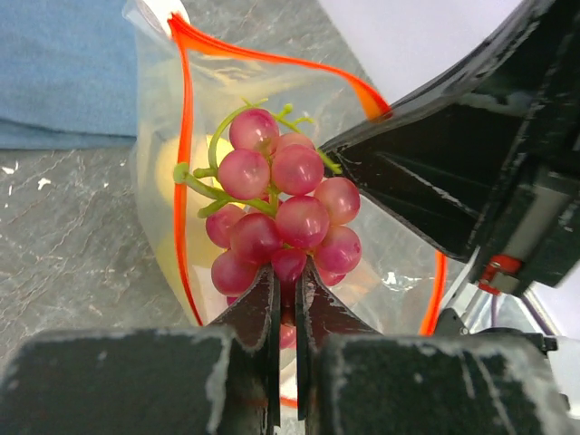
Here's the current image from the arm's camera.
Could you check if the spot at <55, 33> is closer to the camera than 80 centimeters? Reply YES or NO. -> YES
